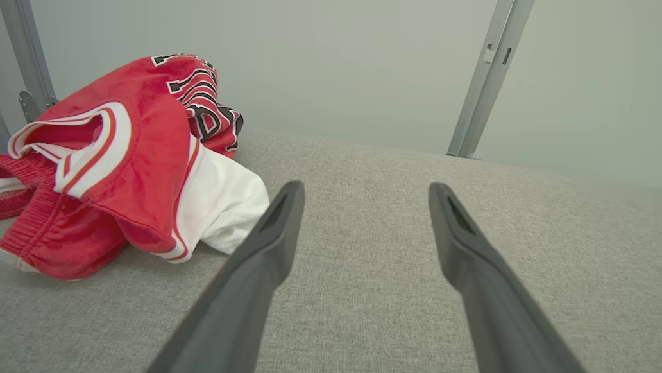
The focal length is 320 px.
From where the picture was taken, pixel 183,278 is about 23.1 centimeters away.
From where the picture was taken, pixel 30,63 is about 71.7 centimeters away.
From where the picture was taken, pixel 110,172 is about 20.5 centimeters away.
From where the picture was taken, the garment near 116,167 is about 21.0 centimeters away.
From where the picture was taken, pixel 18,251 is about 19.3 centimeters away.
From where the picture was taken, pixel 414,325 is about 21.6 centimeters away.
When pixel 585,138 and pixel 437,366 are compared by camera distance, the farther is pixel 585,138.
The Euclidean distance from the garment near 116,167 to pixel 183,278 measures 8.8 centimeters.
